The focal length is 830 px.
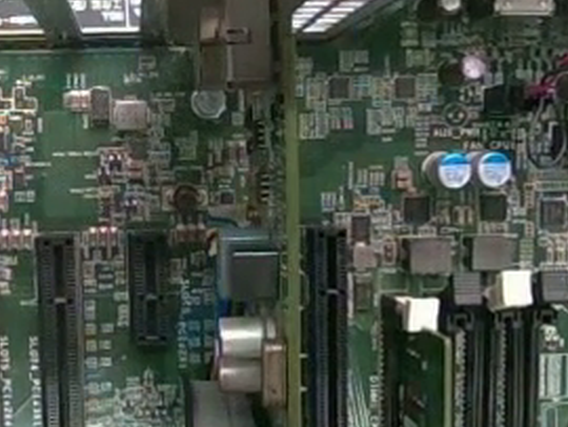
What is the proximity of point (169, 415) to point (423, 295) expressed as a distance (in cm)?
6.6

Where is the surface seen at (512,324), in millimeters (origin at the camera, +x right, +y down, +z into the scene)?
(52, 26, 199)

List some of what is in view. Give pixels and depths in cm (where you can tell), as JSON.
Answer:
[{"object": "gpu", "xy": [236, 404]}, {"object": "green motherboard", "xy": [36, 169], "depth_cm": 18.5}]

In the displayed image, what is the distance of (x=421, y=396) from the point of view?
0.192 metres

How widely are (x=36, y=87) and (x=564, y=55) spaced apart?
0.124m

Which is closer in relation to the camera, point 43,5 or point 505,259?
point 43,5

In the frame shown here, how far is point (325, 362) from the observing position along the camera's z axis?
19.3 cm

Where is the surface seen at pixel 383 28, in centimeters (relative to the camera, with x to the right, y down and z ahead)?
(2.3, -4.3, 19.8)

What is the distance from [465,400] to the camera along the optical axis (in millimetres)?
206

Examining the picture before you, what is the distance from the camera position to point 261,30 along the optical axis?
11.9 cm

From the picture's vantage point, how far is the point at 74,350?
0.620ft

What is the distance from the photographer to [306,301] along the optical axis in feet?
0.638

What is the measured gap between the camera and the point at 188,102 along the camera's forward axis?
0.627ft

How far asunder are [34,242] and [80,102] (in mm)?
34

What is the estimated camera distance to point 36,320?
0.187 metres

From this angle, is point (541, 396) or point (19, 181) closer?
point (19, 181)

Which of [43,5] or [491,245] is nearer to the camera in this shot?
[43,5]

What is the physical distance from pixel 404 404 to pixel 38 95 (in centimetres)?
11.1
